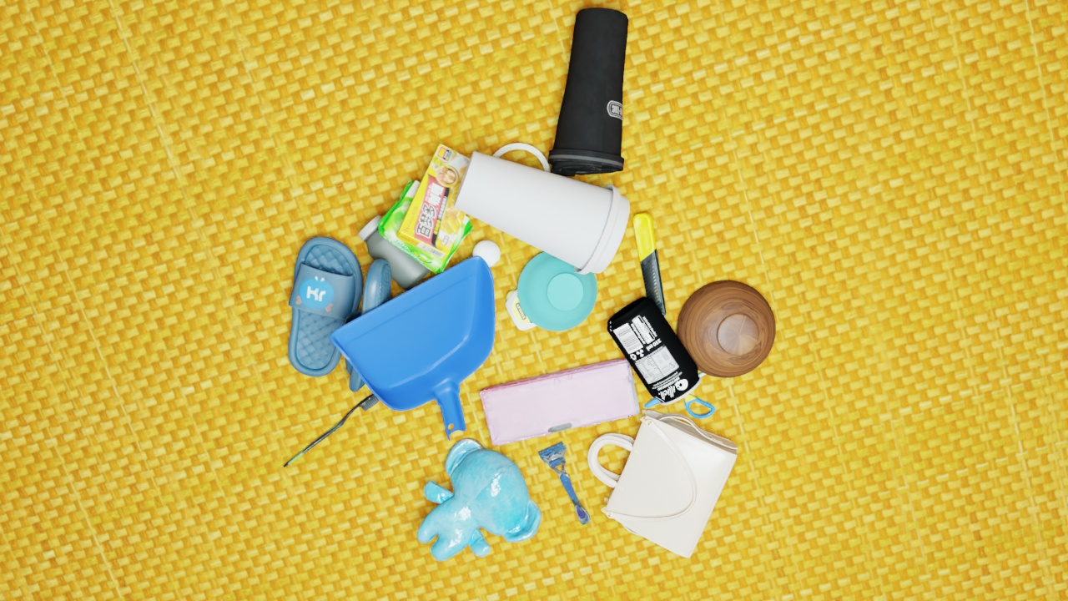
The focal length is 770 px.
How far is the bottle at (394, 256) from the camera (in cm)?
111.1
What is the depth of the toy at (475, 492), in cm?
115.5
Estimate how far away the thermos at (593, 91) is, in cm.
105.7
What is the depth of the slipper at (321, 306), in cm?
112.7
